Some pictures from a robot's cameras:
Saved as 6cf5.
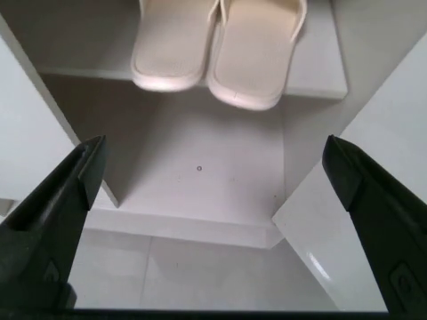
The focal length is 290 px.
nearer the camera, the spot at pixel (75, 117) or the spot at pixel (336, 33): the spot at pixel (336, 33)
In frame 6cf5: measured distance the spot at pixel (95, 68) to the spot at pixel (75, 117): 0.22m
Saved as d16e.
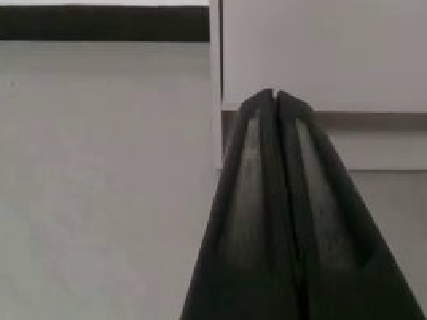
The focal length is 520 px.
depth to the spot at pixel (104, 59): 0.71m
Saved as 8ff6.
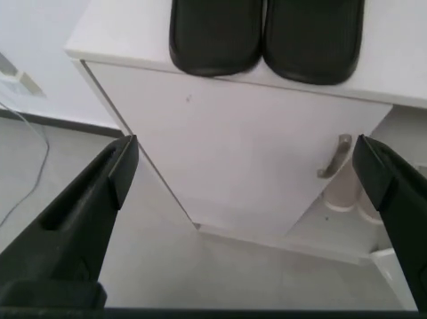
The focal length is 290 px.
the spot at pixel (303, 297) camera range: 0.71m
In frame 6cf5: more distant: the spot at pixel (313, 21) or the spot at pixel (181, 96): the spot at pixel (181, 96)
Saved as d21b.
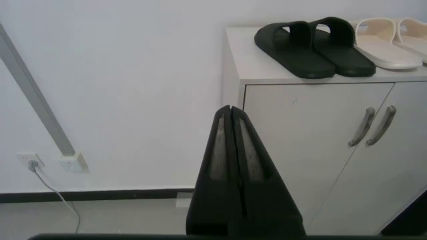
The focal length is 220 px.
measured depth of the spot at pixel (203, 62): 0.51m
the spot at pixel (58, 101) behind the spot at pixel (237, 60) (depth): 0.24m
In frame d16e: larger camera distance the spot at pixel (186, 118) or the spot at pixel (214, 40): the spot at pixel (186, 118)
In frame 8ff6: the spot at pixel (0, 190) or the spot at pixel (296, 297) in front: the spot at pixel (296, 297)
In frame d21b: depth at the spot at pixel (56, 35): 0.46m
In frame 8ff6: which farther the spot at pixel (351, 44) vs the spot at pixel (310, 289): the spot at pixel (310, 289)
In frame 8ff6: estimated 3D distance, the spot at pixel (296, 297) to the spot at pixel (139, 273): 0.41m
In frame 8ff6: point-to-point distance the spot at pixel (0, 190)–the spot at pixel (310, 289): 0.96m
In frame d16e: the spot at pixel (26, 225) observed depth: 0.58m
